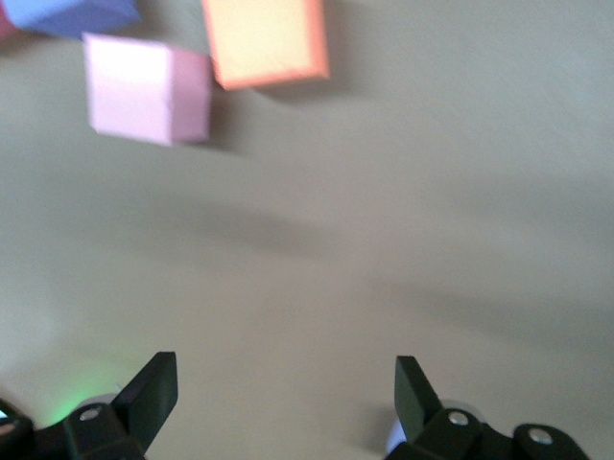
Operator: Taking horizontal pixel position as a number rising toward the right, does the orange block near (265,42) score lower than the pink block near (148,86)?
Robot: no
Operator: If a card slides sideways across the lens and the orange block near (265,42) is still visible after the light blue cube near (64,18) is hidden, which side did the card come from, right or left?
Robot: left
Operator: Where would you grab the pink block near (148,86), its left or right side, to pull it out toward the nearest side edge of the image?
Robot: left
